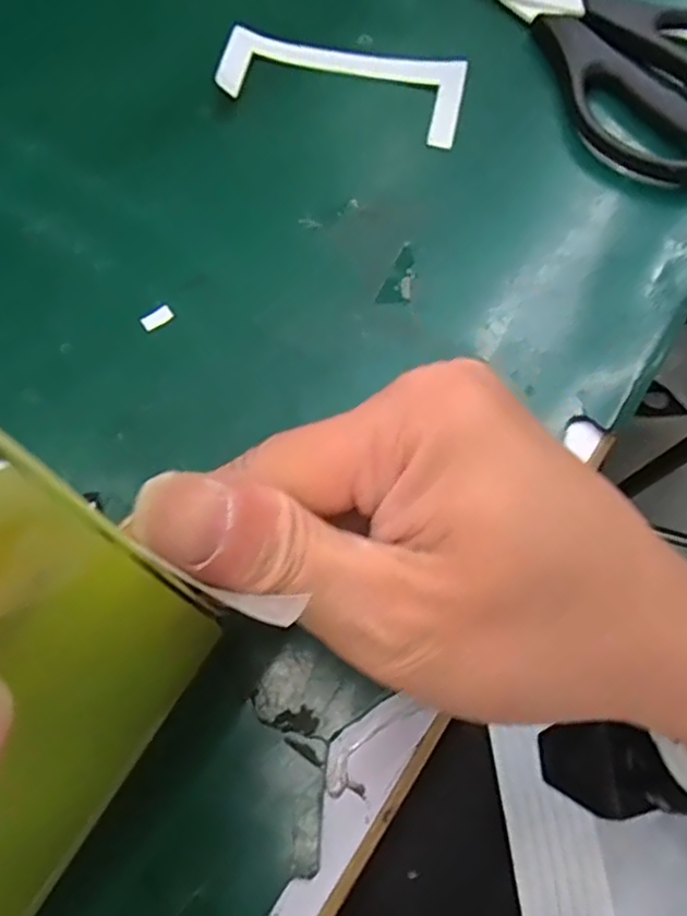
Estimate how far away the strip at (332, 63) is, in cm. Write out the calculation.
Opposite edges: (217, 67), (460, 107)
True span ≈ 9.9 cm
Span in the image = √((460 - 217)² + (107 - 67)²) = 246 px
Focal length ≈ 690 px
Depth = focal length × true span / span in the image = 690 × 9.9 / 246 = 27.8 cm
